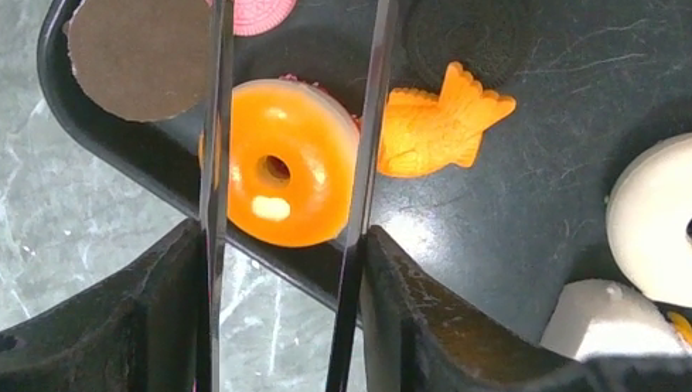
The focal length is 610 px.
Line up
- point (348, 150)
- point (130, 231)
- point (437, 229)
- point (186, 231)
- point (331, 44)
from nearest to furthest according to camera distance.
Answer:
point (186, 231)
point (348, 150)
point (331, 44)
point (437, 229)
point (130, 231)

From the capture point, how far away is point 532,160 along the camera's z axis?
254mm

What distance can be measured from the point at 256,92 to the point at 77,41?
0.067 meters

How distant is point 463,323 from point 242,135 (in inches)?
6.13

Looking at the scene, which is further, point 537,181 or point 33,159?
point 33,159

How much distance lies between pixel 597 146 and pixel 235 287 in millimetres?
173

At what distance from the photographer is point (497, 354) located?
0.074 metres

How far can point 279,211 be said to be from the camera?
23.8 cm

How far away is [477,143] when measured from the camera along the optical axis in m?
0.233

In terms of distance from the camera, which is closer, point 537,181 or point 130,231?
point 537,181

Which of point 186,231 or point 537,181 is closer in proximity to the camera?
point 186,231

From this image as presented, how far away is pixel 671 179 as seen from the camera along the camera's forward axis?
8.85 inches

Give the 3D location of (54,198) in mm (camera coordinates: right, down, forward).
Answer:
(-142, 1, 289)

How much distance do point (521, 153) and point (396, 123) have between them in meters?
0.057

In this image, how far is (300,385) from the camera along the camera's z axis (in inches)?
12.23

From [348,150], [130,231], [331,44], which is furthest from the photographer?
[130,231]

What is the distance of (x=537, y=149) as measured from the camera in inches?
9.93

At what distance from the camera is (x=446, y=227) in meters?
0.269

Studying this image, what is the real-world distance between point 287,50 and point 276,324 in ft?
0.436

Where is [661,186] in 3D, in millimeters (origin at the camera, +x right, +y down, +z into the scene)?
(114, -4, 226)

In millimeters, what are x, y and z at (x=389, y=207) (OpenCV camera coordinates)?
(19, 5, 269)

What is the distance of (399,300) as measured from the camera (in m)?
0.097

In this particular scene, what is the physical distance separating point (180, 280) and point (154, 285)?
12 mm
